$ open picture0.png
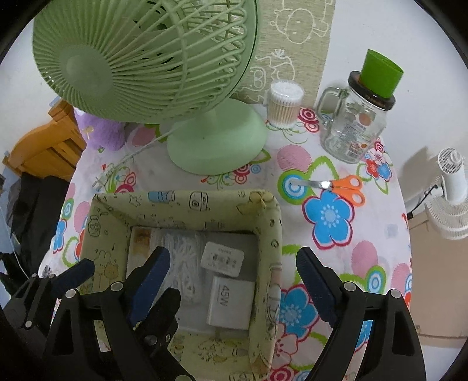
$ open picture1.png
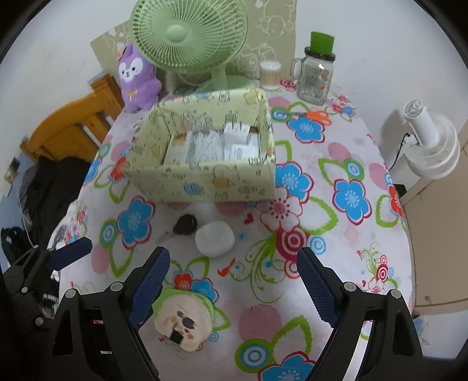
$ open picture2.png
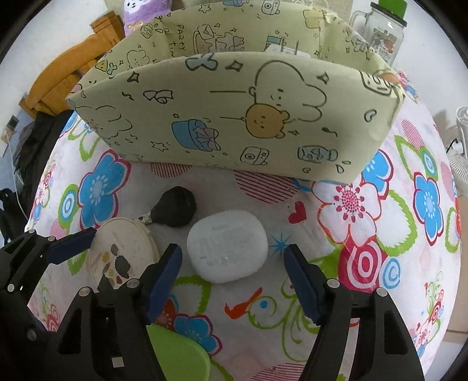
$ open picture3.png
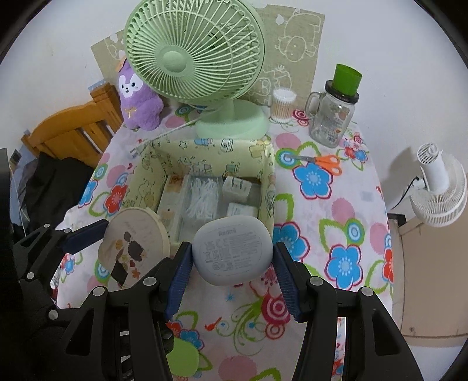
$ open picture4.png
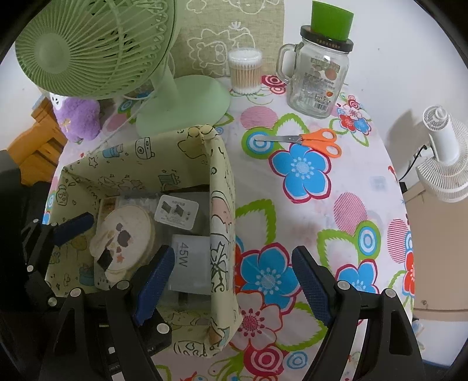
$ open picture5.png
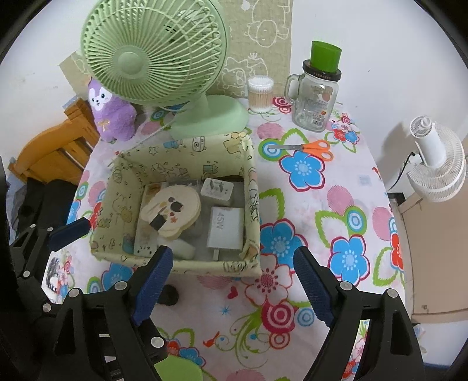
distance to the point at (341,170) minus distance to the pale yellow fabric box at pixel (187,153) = 60mm
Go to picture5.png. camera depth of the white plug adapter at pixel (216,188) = 232mm
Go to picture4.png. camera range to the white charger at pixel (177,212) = 155mm
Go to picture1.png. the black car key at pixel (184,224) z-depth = 262mm
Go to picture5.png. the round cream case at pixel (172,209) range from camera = 216mm
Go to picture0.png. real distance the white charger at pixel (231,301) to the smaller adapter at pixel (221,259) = 50mm
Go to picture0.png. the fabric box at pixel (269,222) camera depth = 136mm
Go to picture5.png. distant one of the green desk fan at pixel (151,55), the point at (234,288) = the point at (234,288)
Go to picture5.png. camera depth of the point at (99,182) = 335mm
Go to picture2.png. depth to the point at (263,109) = 68mm
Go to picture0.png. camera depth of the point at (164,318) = 80mm
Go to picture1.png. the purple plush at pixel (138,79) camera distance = 346mm
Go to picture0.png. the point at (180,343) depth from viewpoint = 132mm
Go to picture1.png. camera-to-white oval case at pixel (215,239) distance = 233mm
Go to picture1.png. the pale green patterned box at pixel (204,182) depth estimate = 215mm
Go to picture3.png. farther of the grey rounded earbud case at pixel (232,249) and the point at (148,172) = the point at (148,172)
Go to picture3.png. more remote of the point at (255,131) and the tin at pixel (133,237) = the point at (255,131)
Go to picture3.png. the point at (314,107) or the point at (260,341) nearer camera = the point at (260,341)
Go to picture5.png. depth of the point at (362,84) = 321mm
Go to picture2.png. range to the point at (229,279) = 105mm
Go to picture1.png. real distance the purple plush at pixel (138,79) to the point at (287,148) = 418mm
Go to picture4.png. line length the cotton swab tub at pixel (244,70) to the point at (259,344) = 371mm
